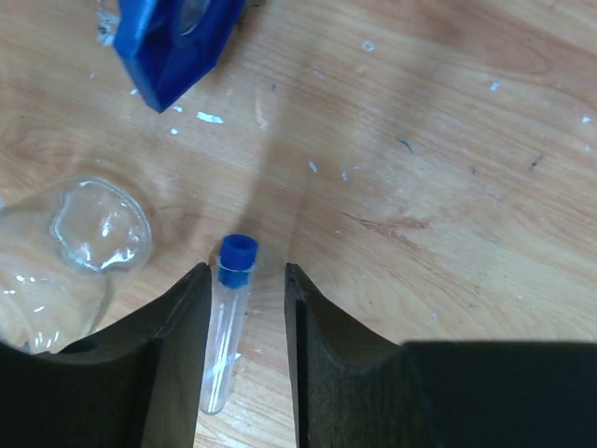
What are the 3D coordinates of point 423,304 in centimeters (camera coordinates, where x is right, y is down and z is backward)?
(4.7, 3.0, -15.5)

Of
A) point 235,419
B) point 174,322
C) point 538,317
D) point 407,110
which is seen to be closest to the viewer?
point 174,322

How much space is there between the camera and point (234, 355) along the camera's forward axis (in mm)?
168

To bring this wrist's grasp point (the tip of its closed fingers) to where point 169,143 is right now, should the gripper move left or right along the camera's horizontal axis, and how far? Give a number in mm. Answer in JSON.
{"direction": "left", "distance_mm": 26}

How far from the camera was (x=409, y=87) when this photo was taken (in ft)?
0.41

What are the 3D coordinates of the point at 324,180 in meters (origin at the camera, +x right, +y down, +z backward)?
(0.008, -0.015, -0.138)

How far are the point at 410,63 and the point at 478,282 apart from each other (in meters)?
0.08

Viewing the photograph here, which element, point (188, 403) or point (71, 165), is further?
point (71, 165)

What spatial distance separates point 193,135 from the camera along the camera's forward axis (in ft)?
0.44

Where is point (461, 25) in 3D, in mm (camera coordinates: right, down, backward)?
(47, -57, -119)

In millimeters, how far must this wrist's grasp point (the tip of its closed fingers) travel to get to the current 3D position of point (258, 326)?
27

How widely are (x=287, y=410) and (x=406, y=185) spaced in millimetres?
112

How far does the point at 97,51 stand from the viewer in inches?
4.88

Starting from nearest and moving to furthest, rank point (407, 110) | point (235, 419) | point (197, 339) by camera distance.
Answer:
point (197, 339), point (407, 110), point (235, 419)

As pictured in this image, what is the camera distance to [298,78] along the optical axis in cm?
12.5

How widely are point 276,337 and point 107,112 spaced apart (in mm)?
106

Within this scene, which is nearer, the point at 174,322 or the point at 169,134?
the point at 174,322

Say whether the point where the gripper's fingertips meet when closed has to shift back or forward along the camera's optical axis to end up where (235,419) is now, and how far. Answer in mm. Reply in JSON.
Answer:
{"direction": "forward", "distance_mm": 35}

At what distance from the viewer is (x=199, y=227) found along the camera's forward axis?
0.480ft

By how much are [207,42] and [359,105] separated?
5.0 centimetres

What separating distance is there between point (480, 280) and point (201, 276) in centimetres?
9.9

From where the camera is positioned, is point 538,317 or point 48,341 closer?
point 48,341

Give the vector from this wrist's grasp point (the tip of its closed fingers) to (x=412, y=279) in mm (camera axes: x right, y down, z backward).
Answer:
(60, 2, -3)

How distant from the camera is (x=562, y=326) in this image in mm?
156

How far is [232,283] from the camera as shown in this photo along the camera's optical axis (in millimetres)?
146

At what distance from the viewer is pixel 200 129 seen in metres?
0.13

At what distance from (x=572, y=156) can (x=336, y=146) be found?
0.240 feet
